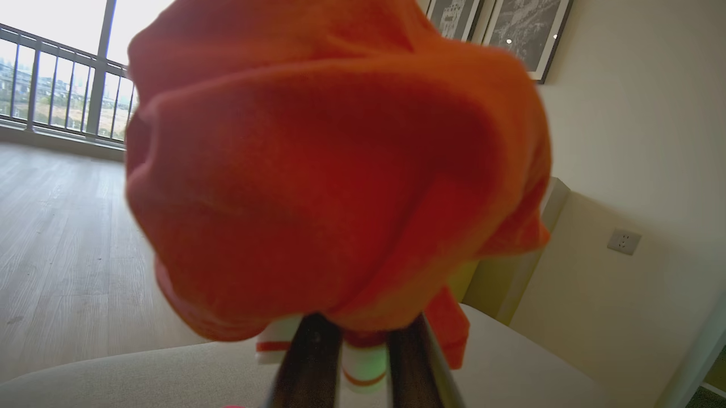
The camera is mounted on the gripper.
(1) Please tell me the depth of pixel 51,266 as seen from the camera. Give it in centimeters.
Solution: 96.4 cm
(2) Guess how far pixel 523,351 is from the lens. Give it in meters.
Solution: 0.571 m
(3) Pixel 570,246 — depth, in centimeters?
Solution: 105.8 cm
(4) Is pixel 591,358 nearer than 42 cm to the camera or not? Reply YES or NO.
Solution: NO
